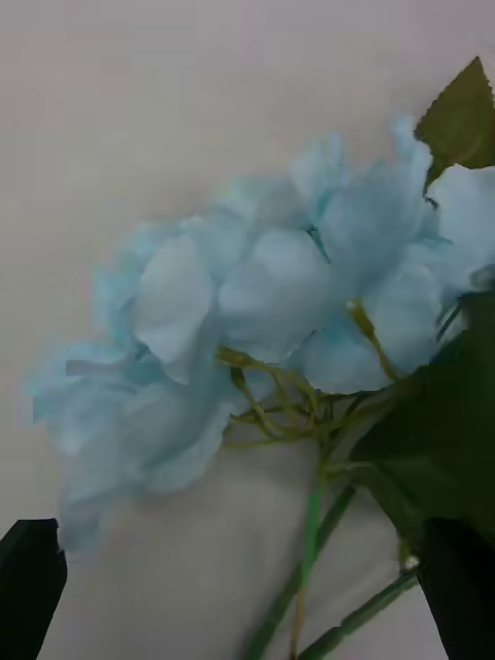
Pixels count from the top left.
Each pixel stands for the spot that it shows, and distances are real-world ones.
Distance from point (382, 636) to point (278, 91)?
about 9.9 inches
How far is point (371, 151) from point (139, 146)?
about 4.1 inches
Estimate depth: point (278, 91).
about 6.9 inches
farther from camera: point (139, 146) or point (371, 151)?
point (371, 151)
